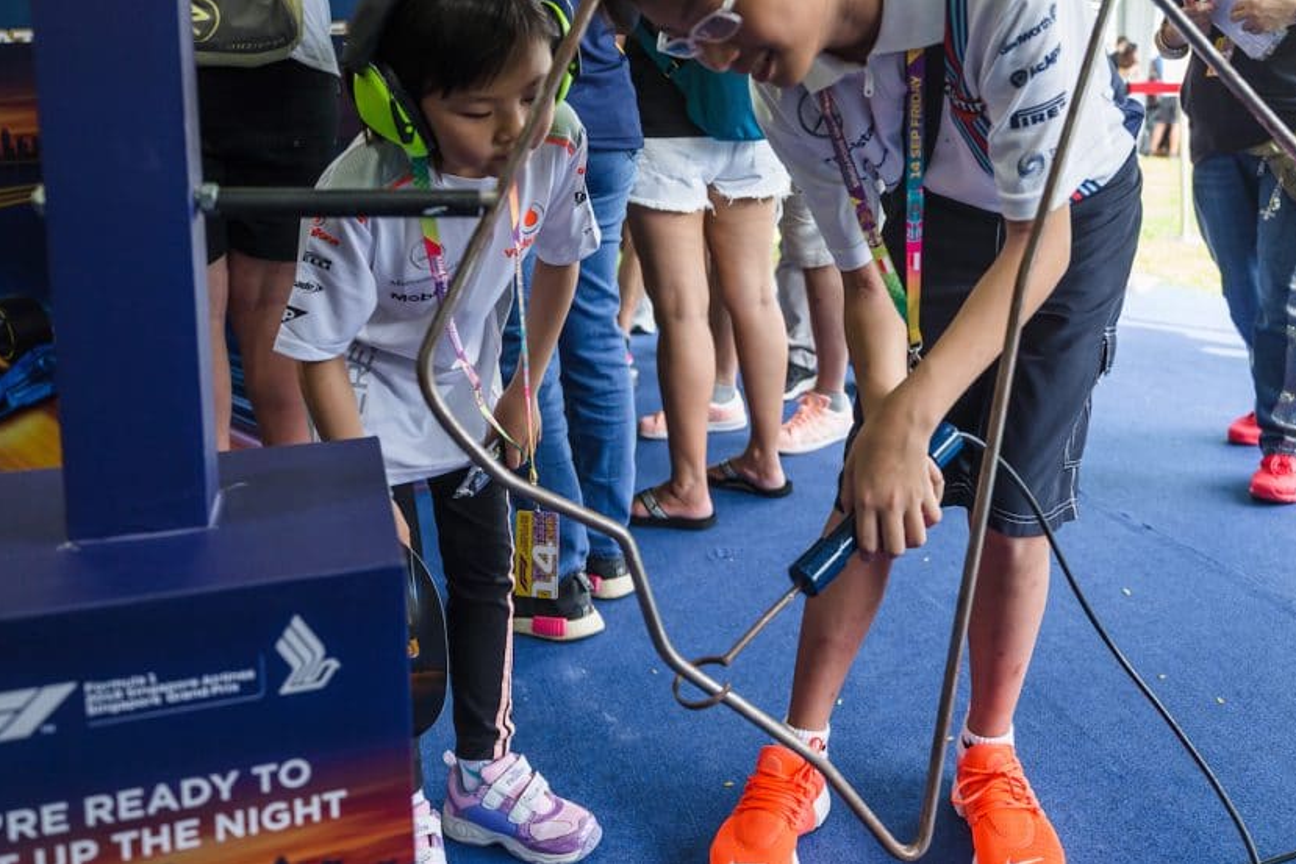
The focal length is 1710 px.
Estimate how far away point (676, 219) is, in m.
3.283
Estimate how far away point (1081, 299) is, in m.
2.339
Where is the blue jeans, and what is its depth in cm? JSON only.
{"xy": [590, 382], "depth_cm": 303.0}
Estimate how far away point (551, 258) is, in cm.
255.1
